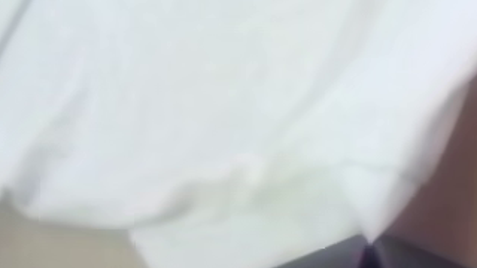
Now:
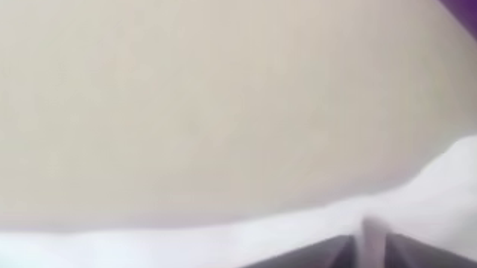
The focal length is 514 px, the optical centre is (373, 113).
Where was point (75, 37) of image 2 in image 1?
out of view
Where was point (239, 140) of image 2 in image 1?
out of view
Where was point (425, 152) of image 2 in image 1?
out of view
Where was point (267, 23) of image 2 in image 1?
out of view
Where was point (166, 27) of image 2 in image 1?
out of view
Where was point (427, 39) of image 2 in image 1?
out of view
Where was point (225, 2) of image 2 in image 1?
out of view
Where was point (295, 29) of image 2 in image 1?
out of view
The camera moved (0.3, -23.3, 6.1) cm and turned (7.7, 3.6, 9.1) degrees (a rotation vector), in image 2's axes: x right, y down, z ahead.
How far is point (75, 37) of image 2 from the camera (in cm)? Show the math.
In image 1: out of view, so can't triangulate
Estimated depth ≈ 24.2 cm
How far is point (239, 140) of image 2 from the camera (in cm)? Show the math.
In image 1: out of view, so can't triangulate
Estimated depth ≈ 20.0 cm
